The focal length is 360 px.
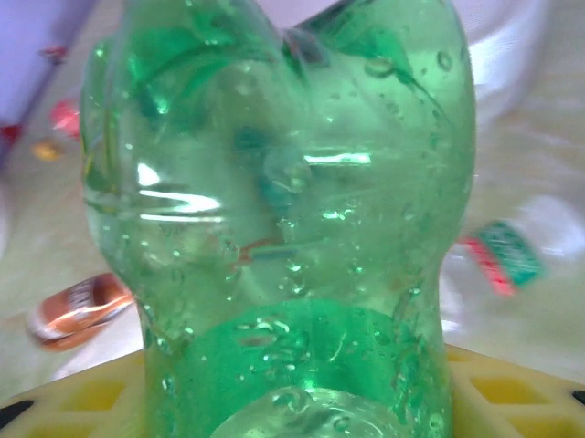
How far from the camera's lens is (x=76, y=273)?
442 millimetres

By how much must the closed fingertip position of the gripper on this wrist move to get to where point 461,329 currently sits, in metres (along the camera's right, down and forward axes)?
(0.113, 0.040, 0.150)

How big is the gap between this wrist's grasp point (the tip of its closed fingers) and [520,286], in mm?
171

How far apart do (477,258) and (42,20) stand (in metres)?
0.833

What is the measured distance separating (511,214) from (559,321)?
7.5 cm

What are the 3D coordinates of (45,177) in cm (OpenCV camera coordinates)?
(-38.7, -6.5, 54.5)

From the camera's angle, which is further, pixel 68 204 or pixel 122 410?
pixel 68 204

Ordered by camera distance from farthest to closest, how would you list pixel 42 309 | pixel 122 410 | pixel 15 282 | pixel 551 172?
pixel 15 282
pixel 42 309
pixel 551 172
pixel 122 410

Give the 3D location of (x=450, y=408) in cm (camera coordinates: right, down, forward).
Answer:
(2.8, 3.4, 6.3)

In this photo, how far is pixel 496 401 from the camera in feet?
0.231

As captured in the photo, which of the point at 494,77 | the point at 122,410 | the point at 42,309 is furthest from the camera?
the point at 42,309

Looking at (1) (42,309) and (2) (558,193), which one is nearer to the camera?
(2) (558,193)

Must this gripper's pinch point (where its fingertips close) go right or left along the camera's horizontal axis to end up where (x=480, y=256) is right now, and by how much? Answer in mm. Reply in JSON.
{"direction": "right", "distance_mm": 105}

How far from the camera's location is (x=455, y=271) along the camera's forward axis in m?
0.255

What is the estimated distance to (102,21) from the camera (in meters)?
0.619

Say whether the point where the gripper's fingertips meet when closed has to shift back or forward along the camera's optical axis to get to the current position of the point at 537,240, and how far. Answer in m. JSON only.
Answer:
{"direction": "forward", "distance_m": 0.105}

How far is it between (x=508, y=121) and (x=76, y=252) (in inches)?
19.52

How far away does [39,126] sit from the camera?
1.978ft

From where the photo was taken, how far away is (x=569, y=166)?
0.801 feet

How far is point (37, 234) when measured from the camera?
0.507m

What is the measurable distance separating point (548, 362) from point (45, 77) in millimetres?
882

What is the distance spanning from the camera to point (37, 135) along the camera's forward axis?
59.7 cm

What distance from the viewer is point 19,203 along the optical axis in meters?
0.554

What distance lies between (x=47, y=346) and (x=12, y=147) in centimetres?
45.8

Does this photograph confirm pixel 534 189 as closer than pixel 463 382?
No

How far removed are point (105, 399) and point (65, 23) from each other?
2.784ft

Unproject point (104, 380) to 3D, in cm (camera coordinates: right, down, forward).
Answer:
(-3.9, 3.3, 7.1)
